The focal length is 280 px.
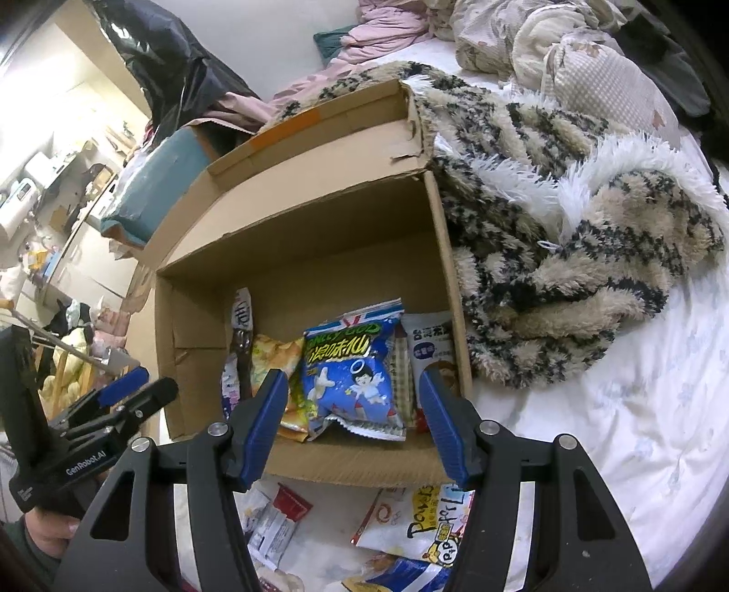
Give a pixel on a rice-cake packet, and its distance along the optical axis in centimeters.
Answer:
(431, 345), 21.6 centimeters

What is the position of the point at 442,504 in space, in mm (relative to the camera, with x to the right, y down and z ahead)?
(61, 137, 148)

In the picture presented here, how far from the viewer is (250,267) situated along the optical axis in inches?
10.95

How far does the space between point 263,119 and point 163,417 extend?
844 millimetres

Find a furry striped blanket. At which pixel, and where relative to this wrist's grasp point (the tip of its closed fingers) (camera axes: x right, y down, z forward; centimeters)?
[569,237], offset (14.7, -8.1, 1.7)

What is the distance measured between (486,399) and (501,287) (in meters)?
0.093

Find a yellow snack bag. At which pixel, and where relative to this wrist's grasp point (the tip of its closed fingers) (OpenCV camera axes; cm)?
[273,355], offset (-7.4, 1.2, 11.7)

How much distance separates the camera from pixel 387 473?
0.152 meters

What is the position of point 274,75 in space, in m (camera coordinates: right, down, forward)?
(-0.423, -1.212, 1.089)

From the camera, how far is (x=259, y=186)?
257 millimetres

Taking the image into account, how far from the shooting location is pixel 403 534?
0.471ft

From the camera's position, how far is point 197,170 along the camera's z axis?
2.177 feet

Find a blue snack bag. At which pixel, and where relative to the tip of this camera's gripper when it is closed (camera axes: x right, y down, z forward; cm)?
(351, 373), offset (-0.3, 1.3, 6.7)

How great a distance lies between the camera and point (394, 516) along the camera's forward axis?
15.7cm

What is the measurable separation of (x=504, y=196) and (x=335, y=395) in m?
0.209

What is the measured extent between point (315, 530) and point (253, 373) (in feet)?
0.563

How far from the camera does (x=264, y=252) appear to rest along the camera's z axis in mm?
245

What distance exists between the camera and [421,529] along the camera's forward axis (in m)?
0.143

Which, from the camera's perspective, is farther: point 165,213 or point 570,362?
point 165,213

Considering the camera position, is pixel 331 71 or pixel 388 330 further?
pixel 331 71

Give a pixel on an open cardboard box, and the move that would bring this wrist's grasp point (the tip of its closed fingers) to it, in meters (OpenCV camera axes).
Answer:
(315, 237), offset (-0.033, -0.091, 0.099)
